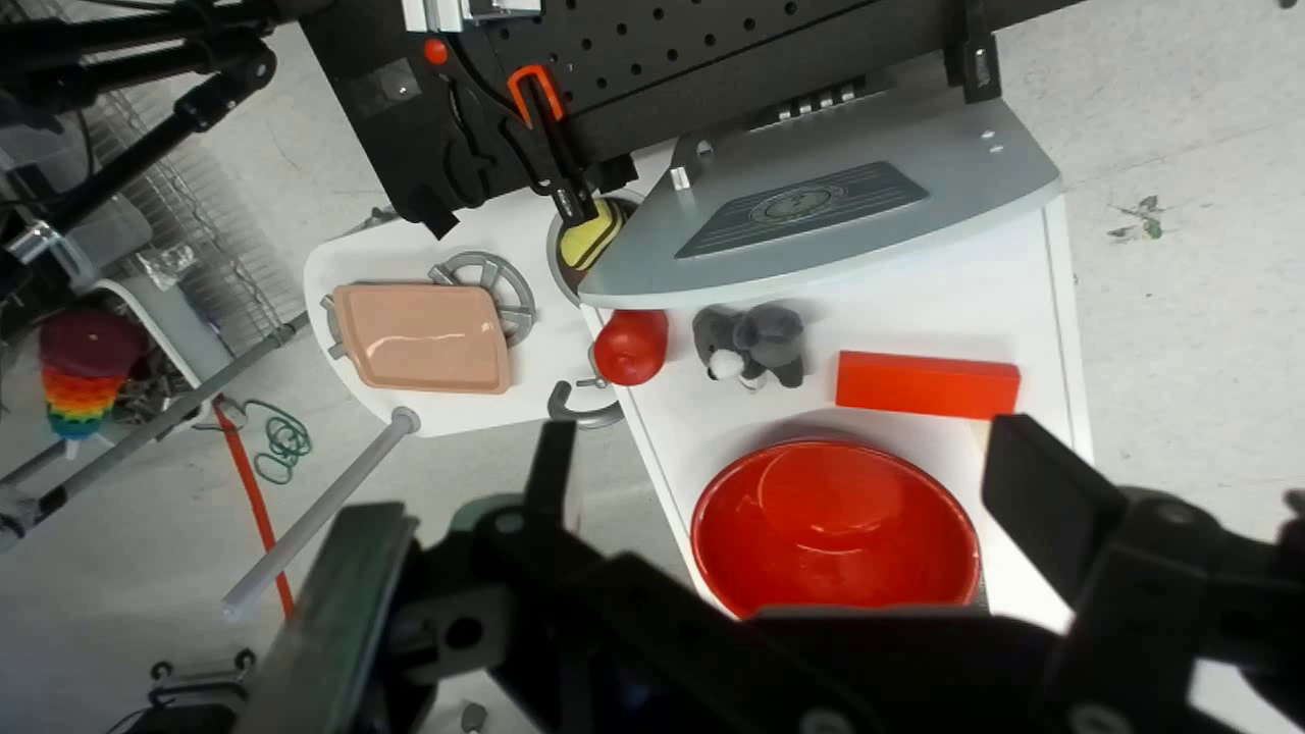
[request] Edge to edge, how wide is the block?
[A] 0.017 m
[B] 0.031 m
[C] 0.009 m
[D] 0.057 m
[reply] [B]
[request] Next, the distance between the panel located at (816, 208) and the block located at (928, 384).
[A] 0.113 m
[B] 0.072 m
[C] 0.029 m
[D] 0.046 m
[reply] [A]
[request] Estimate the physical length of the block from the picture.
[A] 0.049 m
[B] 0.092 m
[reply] [B]
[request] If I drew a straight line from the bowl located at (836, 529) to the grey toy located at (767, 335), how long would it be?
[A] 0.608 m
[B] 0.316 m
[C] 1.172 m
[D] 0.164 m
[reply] [D]
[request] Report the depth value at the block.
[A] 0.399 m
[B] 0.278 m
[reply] [A]
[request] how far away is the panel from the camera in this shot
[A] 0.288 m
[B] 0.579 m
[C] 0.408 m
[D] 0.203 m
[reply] [C]
